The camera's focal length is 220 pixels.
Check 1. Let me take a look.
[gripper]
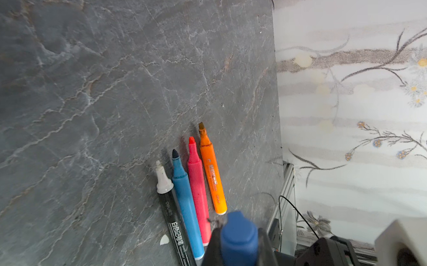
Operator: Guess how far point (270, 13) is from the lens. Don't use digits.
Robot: four hundred fifty-five millimetres
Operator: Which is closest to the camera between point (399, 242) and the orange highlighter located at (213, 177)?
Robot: point (399, 242)
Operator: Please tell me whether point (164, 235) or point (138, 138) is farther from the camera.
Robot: point (164, 235)
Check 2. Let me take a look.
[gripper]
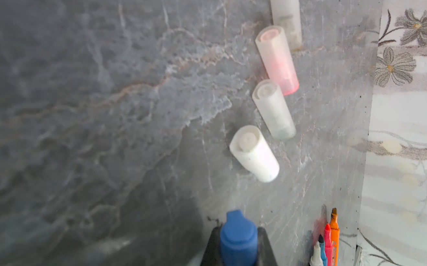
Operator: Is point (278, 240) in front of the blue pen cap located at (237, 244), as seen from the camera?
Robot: nope
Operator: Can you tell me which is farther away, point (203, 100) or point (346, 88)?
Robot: point (346, 88)
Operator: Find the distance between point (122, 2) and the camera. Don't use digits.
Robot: sixty-two millimetres
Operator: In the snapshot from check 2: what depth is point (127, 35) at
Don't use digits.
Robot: sixty-four millimetres
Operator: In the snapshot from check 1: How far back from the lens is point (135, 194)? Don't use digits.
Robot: one hundred eighty-eight millimetres
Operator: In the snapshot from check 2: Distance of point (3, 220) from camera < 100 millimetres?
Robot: yep
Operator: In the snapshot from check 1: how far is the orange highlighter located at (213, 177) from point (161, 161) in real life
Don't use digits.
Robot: seventy-eight millimetres
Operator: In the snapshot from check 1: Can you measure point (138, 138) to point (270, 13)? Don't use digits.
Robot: four hundred sixteen millimetres
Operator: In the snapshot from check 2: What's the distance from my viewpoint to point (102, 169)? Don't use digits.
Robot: sixty-six millimetres
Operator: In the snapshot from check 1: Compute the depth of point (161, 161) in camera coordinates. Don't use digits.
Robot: two hundred eleven millimetres
